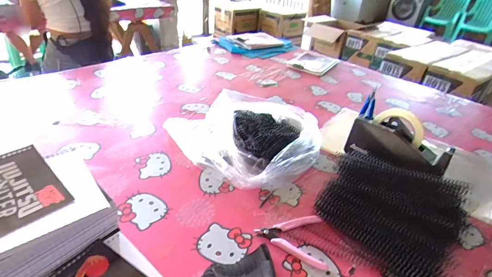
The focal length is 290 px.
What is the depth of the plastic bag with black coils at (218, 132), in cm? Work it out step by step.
Edge pixels: (163, 122), (316, 160)
Physical size parallel to the image plane ≈ 37.8 cm
Apparent size = √((316 - 163)² + (160 - 122)²) = 158 px
Depth = focal length × physical size / apparent size = 290 × 37.8 / 158 = 69.4 cm
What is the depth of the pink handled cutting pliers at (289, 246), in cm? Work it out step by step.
Edge pixels: (253, 230), (328, 270)
Physical size parallel to the image plane ≈ 14.0 cm
Apparent size = √((328 - 253)² + (270 - 230)²) = 85 px
Depth = focal length × physical size / apparent size = 290 × 14.0 / 85 = 47.8 cm
